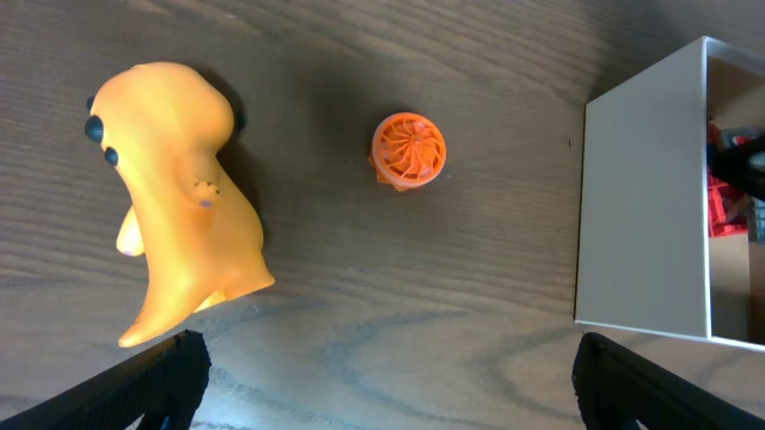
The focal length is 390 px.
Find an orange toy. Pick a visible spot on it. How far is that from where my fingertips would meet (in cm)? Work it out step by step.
Where the fingertips would meet: at (381, 353), depth ≈ 9.5 cm
Orange toy: at (160, 121), depth ≈ 19.4 cm
Forward = object depth − fingertip depth = 19.4 − 9.5 = 9.9 cm
Right of the fingertips ≈ -11.2 cm
Down from the fingertips ≈ -8.1 cm
Distance = √(forward² + right² + down²) = √(9.9² + (-11.2)² + (-8.1)²) = 17.0 cm
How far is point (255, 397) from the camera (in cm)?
23.8
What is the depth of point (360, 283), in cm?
26.5
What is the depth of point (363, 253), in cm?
26.9
